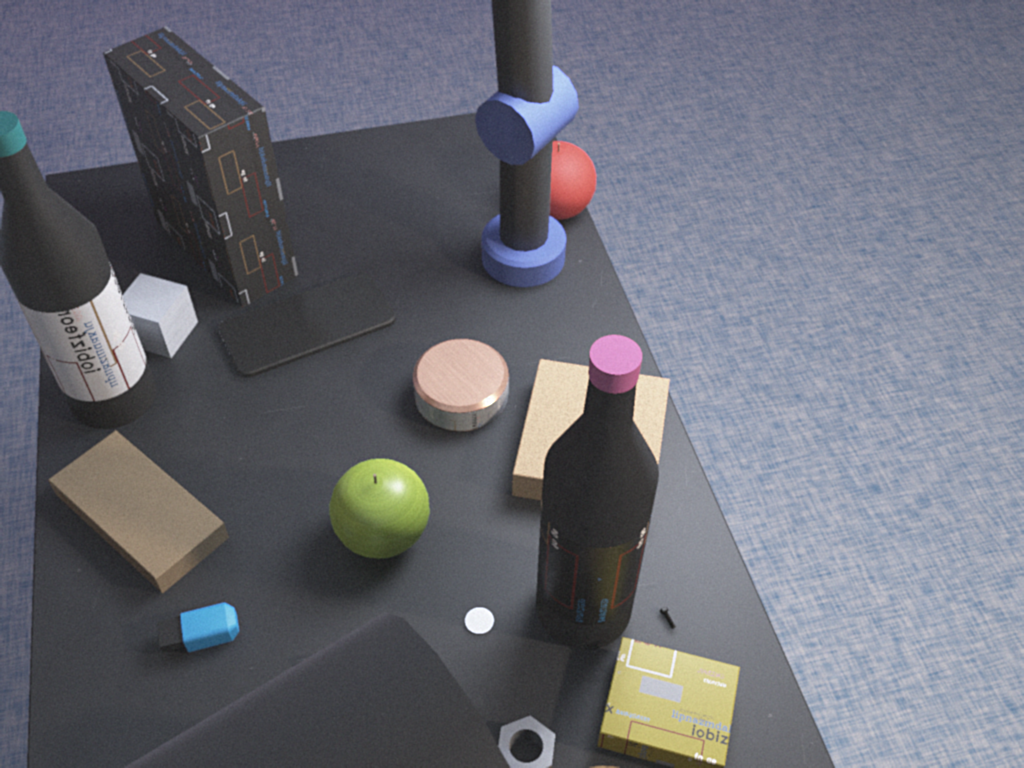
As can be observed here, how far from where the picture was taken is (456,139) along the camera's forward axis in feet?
4.026

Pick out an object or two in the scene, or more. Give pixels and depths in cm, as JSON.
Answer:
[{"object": "bottle", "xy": [596, 507], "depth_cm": 68.5}, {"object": "cube", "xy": [160, 313], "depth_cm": 98.4}]

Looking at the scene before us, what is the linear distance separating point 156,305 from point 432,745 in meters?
0.791

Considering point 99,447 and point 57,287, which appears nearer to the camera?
point 57,287

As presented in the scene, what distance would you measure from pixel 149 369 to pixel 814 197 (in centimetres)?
177.9

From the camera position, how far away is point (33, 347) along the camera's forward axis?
6.854 feet

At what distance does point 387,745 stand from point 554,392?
0.681 m

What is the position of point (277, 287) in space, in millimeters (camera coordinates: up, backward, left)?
(96, -1073, 232)

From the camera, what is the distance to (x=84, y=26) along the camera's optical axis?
278.8 cm

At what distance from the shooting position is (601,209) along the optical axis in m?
2.360

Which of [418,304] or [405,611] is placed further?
[418,304]

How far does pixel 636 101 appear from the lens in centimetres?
261.0

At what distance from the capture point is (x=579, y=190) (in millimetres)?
1095

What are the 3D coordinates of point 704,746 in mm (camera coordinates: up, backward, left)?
(-253, -757, -134)

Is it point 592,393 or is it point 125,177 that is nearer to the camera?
point 592,393

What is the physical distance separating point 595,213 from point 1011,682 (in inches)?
48.21

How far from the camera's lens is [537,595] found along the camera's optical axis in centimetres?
83.1

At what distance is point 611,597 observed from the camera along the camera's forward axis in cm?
77.3
